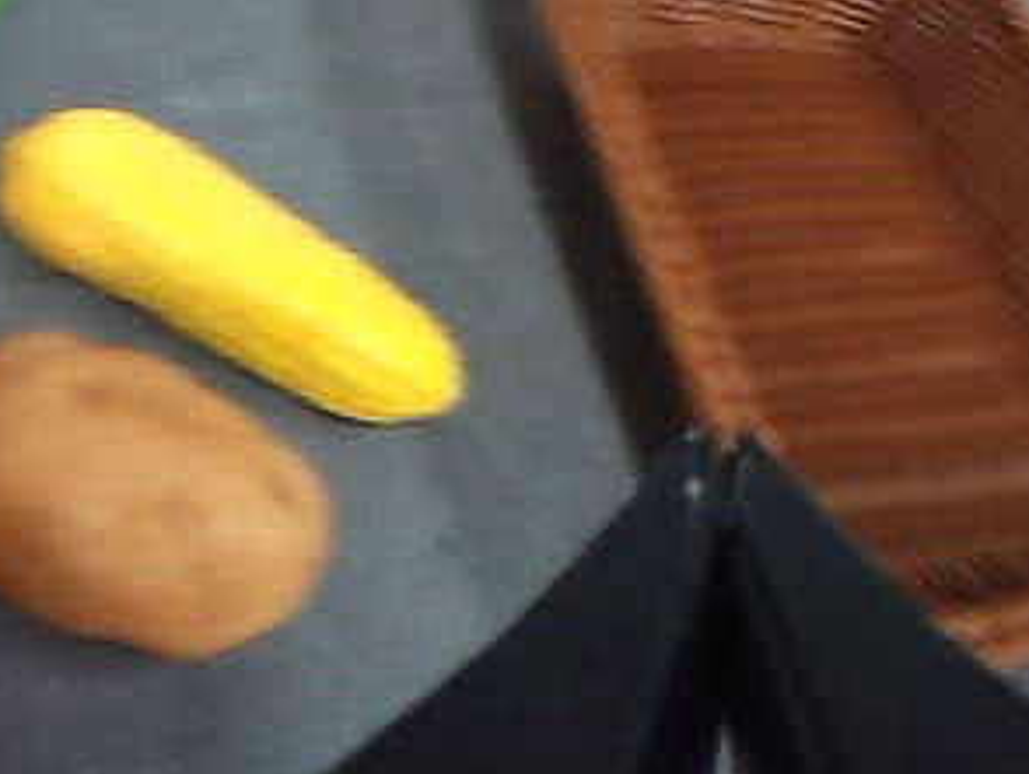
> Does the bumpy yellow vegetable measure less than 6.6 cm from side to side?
Yes.
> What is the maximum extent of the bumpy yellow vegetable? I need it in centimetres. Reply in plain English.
Around 13.5 cm long.
